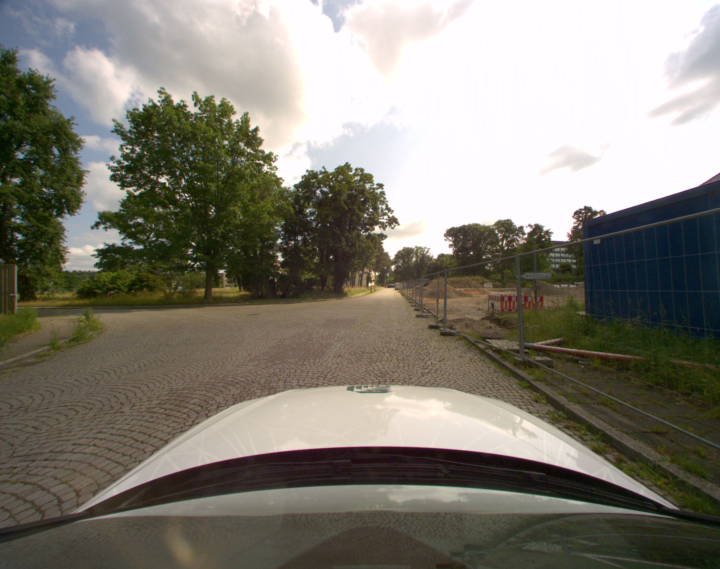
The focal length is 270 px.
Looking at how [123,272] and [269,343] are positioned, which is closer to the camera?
[269,343]

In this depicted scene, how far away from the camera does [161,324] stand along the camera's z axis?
41.0ft

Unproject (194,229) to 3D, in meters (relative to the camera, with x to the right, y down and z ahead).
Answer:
(-17.28, -5.37, 27.27)

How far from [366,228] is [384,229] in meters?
3.12

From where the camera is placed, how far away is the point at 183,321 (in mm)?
13481

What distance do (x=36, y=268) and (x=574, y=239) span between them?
49.5m

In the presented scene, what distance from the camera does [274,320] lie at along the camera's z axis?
1232cm

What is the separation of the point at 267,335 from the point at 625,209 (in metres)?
9.82

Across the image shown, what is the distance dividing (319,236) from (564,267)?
28.8 m

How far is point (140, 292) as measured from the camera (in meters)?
32.5

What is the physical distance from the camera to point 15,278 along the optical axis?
11990 mm

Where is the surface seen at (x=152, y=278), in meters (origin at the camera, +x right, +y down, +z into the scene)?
(-26.63, -0.52, 33.74)

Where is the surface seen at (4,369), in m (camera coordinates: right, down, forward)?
(-8.10, 1.91, 6.06)

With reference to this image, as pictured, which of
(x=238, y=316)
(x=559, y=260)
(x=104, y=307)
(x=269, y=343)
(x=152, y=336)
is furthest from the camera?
(x=104, y=307)

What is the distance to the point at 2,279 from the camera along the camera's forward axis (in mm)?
11829

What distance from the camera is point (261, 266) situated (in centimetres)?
3226

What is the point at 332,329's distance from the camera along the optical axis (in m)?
8.99

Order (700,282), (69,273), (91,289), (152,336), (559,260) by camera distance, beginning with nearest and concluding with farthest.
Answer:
(559,260), (700,282), (152,336), (91,289), (69,273)

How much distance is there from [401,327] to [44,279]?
43.0 m

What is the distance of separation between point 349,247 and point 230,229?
14013 mm

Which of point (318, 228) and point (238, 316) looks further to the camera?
point (318, 228)

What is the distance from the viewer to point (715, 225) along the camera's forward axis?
4495mm
